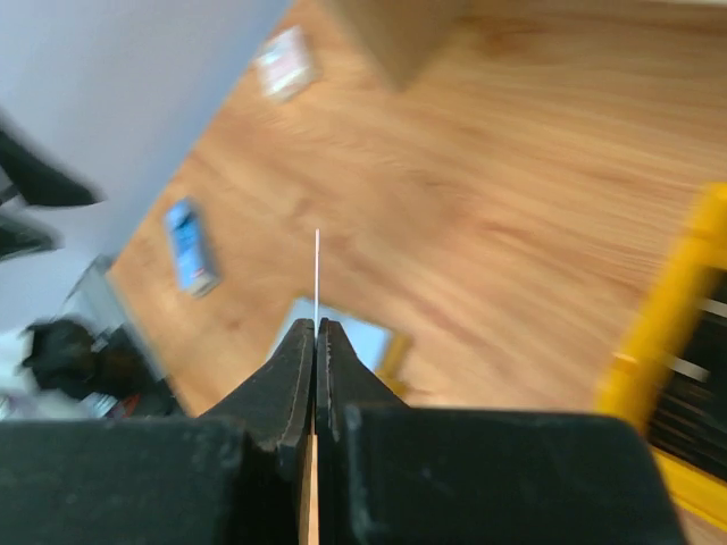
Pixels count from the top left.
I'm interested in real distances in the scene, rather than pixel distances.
The straight-line distance between the spot at pixel (467, 397) and the spot at pixel (425, 90) is 35 cm.
The distance from the camera to the spot at pixel (425, 90) is 56 cm.
The distance from the camera to the spot at pixel (467, 397) is 41 cm.
The z-distance from the camera to the spot at pixel (596, 387) is 37 cm.
